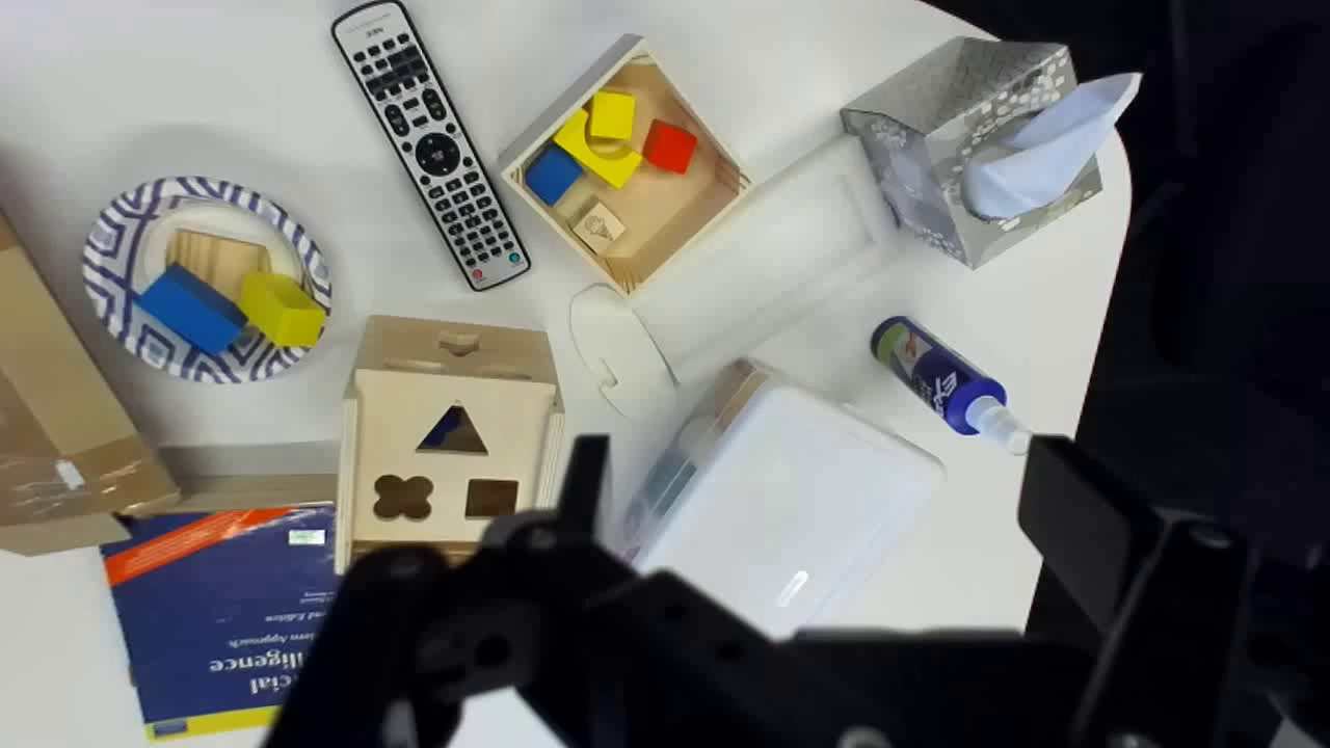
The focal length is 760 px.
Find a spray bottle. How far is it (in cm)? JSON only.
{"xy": [936, 374], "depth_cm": 62.5}
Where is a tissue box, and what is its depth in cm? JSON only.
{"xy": [899, 115], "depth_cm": 54.5}
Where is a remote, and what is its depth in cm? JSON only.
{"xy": [430, 145], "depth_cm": 53.6}
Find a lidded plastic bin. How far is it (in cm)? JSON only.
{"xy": [801, 487], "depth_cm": 63.7}
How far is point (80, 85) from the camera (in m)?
0.489
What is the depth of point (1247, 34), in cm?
131.1
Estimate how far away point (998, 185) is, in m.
0.498
